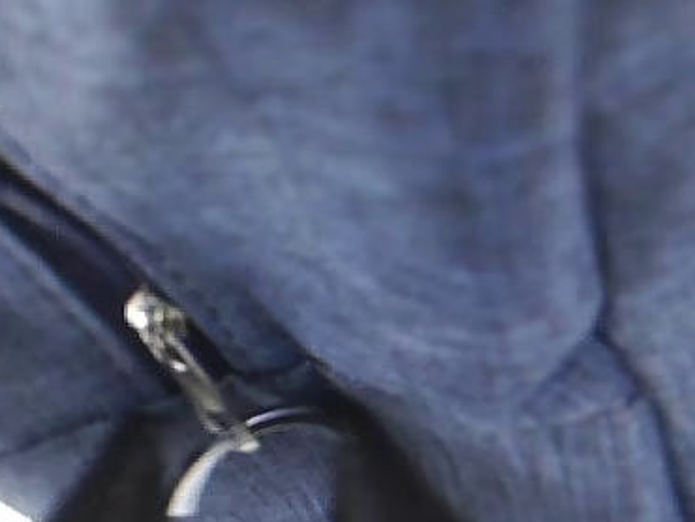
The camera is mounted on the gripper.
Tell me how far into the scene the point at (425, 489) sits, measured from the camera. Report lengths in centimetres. Close to 9.7 centimetres.
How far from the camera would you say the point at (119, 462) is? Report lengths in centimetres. 9.8 centimetres or so.
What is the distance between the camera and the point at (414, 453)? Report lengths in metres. 0.108 metres from the camera.
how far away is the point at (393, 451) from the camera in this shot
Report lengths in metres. About 0.106 metres from the camera.
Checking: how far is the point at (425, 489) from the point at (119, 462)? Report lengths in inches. roughly 1.3 inches
